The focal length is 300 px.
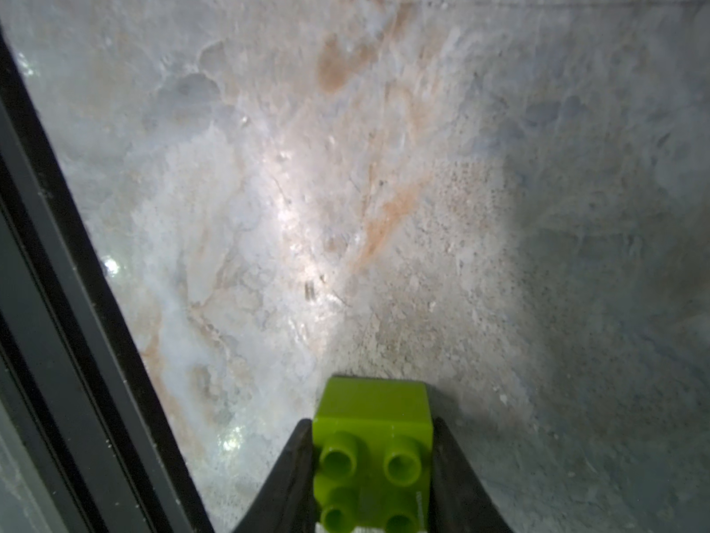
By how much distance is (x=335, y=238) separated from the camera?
91 mm

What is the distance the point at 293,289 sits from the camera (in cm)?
9.6

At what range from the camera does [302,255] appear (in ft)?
0.306

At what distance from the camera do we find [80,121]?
0.315 feet

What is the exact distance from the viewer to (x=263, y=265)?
0.316 feet

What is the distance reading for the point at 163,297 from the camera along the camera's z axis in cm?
10.5

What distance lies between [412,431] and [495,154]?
0.233ft

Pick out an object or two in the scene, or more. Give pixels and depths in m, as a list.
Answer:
- lime-green brick (372, 455): 0.078 m

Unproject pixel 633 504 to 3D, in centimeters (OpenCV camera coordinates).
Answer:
(9.0, 7.2, 9.4)

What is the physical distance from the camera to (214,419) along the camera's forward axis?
113 millimetres

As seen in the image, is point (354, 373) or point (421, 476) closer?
point (421, 476)

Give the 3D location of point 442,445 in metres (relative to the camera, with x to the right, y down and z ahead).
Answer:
(0.023, 0.043, 0.076)

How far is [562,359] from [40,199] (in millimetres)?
174

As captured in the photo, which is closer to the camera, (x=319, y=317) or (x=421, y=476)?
(x=421, y=476)

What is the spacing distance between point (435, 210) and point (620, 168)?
4.8cm

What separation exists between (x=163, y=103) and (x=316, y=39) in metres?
0.049

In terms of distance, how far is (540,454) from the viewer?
9.5 centimetres
